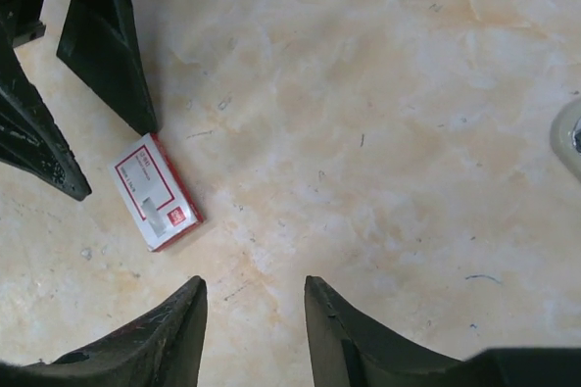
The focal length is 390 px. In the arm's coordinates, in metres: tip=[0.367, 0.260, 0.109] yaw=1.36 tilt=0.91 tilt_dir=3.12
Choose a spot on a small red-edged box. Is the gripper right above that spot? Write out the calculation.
Small red-edged box: pixel (153, 190)
Where the gripper would land: (294, 266)
Offset right in the picture ≈ -0.090 m
Offset up in the picture ≈ 0.047 m
Picture right, in the arm's axes = (cos(yaw), sin(yaw)) = (cos(1.36), sin(1.36)) = (0.209, 0.978)
Picture up, in the arm's axes = (-sin(yaw), cos(yaw)) = (-0.978, 0.209)
Move = offset right × picture right + offset up × picture up = -0.090 × (0.209, 0.978) + 0.047 × (-0.978, 0.209) = (-0.065, -0.078) m
Goal = tip + move = (0.367, 0.260) + (-0.065, -0.078) = (0.302, 0.182) m
Distance to move = √((-0.065)² + (-0.078)²) = 0.102 m
Lined up (within 0.02 m)? 0.102 ≥ 0.02, so no
